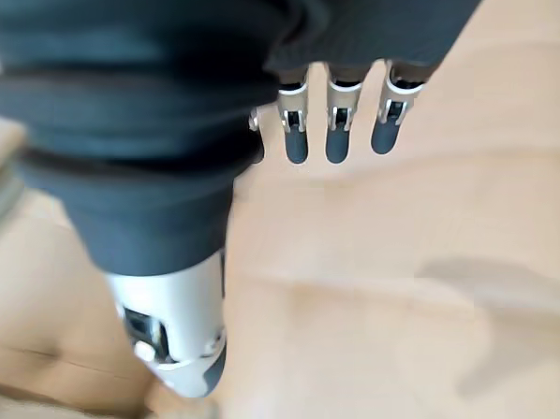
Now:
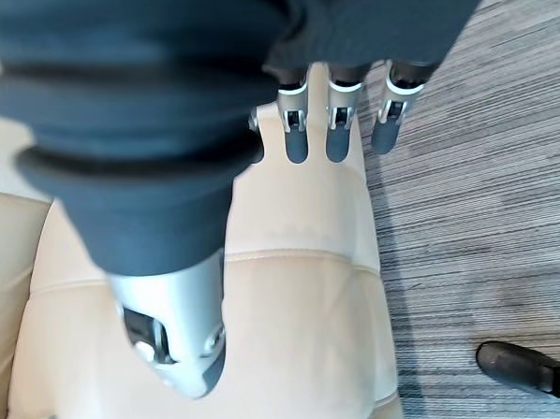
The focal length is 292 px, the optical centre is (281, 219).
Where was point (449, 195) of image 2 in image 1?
out of view
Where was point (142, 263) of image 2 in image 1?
on the gripper
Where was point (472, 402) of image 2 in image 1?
out of view
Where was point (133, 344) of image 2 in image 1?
on the gripper
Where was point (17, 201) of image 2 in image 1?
hidden
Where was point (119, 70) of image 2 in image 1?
on the gripper
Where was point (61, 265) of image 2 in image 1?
[256, 259]
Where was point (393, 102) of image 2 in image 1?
on the gripper
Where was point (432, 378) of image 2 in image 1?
out of view
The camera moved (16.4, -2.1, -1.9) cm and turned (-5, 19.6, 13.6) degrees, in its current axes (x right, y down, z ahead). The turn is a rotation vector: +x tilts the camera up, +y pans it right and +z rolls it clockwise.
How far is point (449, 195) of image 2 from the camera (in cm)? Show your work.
Match in image 1: out of view, so can't triangulate
Estimated depth ~ 59.6 cm
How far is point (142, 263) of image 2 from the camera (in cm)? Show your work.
Match in image 1: it moves with the camera, so can't triangulate
Estimated depth ~ 5.8 cm
